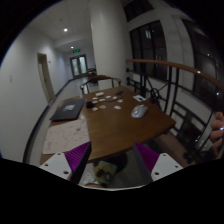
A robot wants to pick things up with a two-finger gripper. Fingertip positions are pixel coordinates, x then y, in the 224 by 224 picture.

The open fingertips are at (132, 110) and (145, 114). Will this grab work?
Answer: Yes

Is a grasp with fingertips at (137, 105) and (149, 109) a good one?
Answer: No

